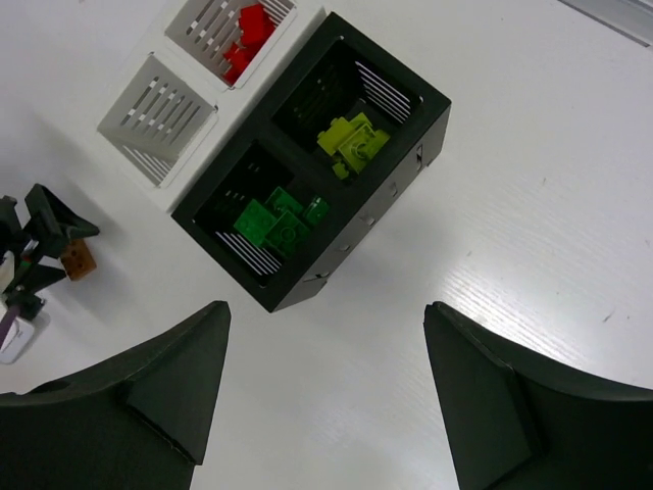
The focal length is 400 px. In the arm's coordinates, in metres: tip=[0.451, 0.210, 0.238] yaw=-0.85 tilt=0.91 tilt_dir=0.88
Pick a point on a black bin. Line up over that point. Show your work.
Black bin: pixel (350, 186)
Going straight down, the gripper lands at: (382, 281)
Offset right in the picture ≈ -0.010 m
Offset up in the picture ≈ 0.069 m
Picture right, in the arm's axes = (cos(yaw), sin(yaw)) = (cos(-0.85), sin(-0.85)) = (0.660, -0.751)
Picture up, in the arm's axes = (-sin(yaw), cos(yaw)) = (0.751, 0.660)
Move = offset right × picture right + offset up × picture up = -0.010 × (0.660, -0.751) + 0.069 × (0.751, 0.660) = (0.045, 0.053) m
Target = tip + move = (0.451, 0.210) + (0.045, 0.053) = (0.496, 0.263) m
Length of the move = √(0.045² + 0.053²) = 0.070 m
Lined up to begin with (within 0.02 m)? 0.070 ≥ 0.02, so no
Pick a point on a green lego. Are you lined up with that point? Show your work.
Green lego: pixel (255, 224)
Going straight down, the gripper lands at: (382, 281)
Offset right in the picture ≈ -0.103 m
Offset up in the picture ≈ 0.052 m
Picture right, in the arm's axes = (cos(yaw), sin(yaw)) = (cos(-0.85), sin(-0.85)) = (0.660, -0.751)
Picture up, in the arm's axes = (-sin(yaw), cos(yaw)) = (0.751, 0.660)
Move = offset right × picture right + offset up × picture up = -0.103 × (0.660, -0.751) + 0.052 × (0.751, 0.660) = (-0.029, 0.112) m
Target = tip + move = (0.451, 0.210) + (-0.029, 0.112) = (0.422, 0.322) m
Length of the move = √((-0.029)² + 0.112²) = 0.116 m
Lined up (within 0.02 m)? 0.116 ≥ 0.02, so no
